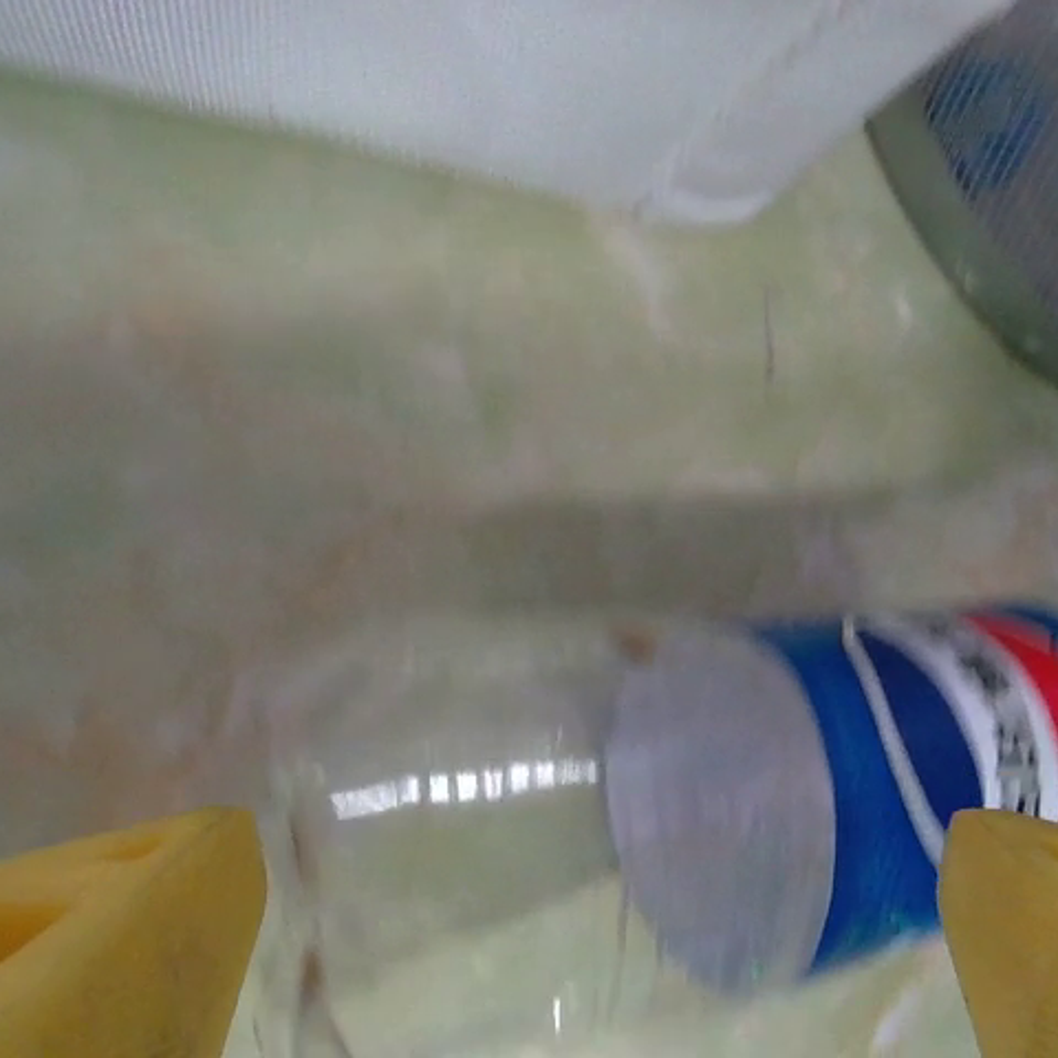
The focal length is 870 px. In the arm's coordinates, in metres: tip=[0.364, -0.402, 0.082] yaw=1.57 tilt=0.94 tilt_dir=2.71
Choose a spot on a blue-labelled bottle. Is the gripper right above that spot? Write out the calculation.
Blue-labelled bottle: pixel (574, 827)
Going straight down, the gripper lands at: (422, 799)
Offset right in the picture: about 0.029 m
Offset up in the picture: about -0.004 m
Picture right, in the arm's axes = (cos(yaw), sin(yaw)) = (cos(1.57), sin(1.57)) = (0.001, 1.000)
Picture up, in the arm's axes = (-sin(yaw), cos(yaw)) = (-1.000, 0.001)
Move = offset right * picture right + offset up * picture up = 0.029 * (0.001, 1.000) + (-0.004) * (-1.000, 0.001) = (0.004, 0.029) m
New position = tip + move = (0.364, -0.402) + (0.004, 0.029) = (0.368, -0.373) m
Length of the move = sqrt(0.004^2 + 0.029^2) = 0.029 m
Lined up (within 0.02 m)? 0.029 >= 0.02, so no
